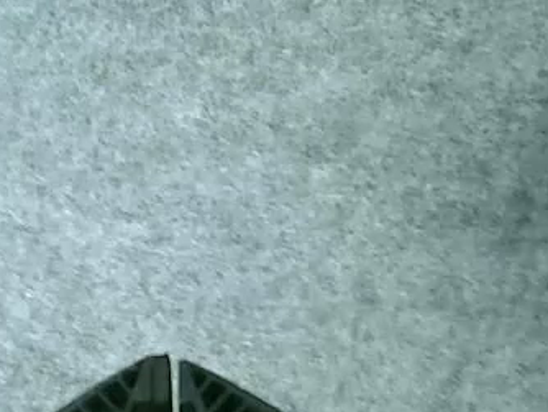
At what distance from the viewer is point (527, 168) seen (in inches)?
8.85

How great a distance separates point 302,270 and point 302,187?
0.087ft

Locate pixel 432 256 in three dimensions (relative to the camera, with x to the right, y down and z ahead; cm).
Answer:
(4.8, 1.6, 23.0)

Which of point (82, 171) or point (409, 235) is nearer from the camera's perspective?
point (409, 235)

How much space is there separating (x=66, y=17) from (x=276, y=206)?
10.4 cm

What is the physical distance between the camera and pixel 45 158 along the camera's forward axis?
0.266 meters

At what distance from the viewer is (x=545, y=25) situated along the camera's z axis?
8.89 inches

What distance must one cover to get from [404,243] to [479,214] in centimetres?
2.3

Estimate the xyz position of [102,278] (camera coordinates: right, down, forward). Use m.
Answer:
(-0.061, 0.025, 0.257)

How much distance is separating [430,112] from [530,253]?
51 millimetres

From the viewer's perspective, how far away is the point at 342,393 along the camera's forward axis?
0.768 feet

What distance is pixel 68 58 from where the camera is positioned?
0.870ft

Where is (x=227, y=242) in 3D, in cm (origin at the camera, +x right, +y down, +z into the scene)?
(-1.6, 1.2, 24.6)

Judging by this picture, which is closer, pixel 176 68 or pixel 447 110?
pixel 447 110

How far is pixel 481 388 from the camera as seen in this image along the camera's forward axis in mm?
224

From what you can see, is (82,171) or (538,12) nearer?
(538,12)

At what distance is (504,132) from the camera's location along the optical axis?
227mm

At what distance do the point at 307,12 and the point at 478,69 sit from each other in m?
0.056

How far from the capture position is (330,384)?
23.5 cm

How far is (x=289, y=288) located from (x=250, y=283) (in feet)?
0.044

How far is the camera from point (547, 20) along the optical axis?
0.741 feet
